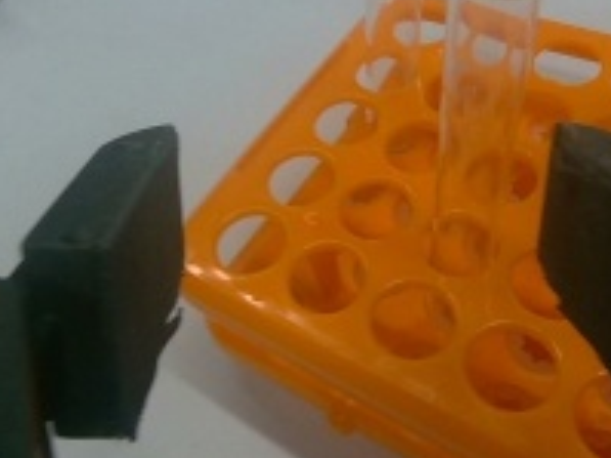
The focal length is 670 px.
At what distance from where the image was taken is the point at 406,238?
0.517 feet

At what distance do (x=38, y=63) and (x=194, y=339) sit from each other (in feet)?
0.565

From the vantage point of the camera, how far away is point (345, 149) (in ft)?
0.579

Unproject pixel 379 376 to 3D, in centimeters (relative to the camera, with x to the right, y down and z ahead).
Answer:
(1.5, 3.0, 14.0)

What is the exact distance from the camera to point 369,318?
148mm

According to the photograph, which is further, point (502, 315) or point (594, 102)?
point (594, 102)

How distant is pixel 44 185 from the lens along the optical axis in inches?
10.03

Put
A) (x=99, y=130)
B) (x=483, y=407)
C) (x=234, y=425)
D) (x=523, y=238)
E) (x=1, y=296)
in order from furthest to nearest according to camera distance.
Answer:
(x=99, y=130), (x=234, y=425), (x=523, y=238), (x=483, y=407), (x=1, y=296)

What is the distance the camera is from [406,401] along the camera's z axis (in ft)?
0.457

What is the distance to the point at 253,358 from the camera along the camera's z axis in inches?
7.09

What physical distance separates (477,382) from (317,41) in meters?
0.182

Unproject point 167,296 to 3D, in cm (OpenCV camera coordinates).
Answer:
(-1.9, 0.9, 9.3)

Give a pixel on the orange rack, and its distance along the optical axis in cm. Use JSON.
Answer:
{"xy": [523, 275], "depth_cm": 14.7}

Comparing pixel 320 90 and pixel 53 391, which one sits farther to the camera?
pixel 320 90

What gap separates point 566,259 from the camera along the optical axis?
96 mm

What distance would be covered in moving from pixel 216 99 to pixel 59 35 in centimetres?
10.2

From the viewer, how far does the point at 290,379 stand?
17.4 cm
